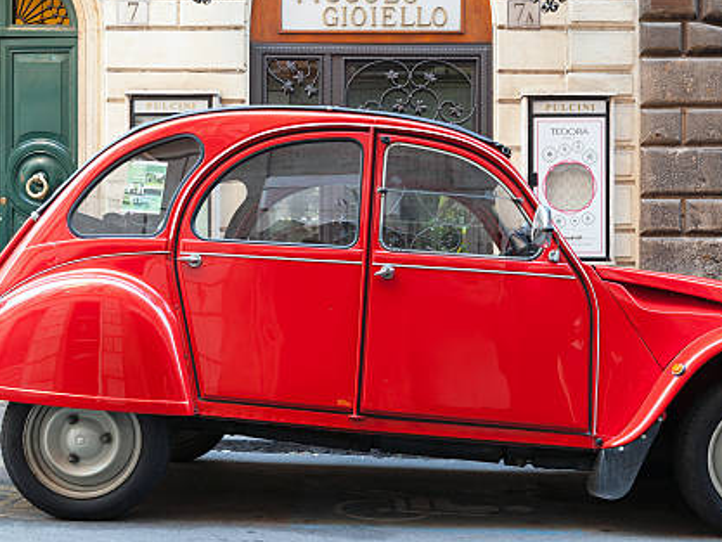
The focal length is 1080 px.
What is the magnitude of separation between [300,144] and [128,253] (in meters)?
0.97

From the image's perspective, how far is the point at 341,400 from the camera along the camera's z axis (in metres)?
5.07

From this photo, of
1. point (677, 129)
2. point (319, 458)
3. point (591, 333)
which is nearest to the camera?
point (591, 333)

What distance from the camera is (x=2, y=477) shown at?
21.1 feet

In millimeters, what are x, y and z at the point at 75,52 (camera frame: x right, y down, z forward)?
(-2902, -2215, 11141)

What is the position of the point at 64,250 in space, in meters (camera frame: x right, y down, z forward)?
(-1.43, -0.10, 5.26)

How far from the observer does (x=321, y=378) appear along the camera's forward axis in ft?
16.6

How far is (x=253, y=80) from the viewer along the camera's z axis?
35.8 feet

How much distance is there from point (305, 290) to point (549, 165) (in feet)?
19.6

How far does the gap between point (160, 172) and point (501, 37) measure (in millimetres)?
6157

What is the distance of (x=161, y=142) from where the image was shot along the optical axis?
5.38 meters

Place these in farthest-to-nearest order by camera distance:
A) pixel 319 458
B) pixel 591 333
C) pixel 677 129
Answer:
pixel 677 129, pixel 319 458, pixel 591 333

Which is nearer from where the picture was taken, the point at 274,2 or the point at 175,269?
the point at 175,269

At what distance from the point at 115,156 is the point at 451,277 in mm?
1783

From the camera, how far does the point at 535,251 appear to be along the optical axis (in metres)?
5.09

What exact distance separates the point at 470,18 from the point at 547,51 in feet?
2.80

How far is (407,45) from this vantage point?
10.9 metres

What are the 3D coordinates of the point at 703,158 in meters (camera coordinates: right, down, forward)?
(3.29, -1.08, 10.33)

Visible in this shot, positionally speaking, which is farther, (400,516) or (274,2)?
(274,2)

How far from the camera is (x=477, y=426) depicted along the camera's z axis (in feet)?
16.6

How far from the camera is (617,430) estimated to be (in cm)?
504

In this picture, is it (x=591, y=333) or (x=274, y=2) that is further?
(x=274, y=2)

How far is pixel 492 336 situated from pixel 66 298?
2.00 metres
